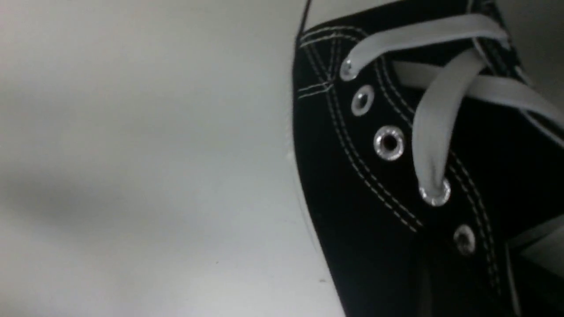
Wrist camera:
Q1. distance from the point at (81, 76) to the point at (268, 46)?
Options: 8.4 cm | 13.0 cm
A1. 13.0 cm

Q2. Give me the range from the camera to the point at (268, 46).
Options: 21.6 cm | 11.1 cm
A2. 21.6 cm

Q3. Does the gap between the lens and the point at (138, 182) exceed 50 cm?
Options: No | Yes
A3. No

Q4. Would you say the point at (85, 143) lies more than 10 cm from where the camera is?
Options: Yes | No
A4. Yes

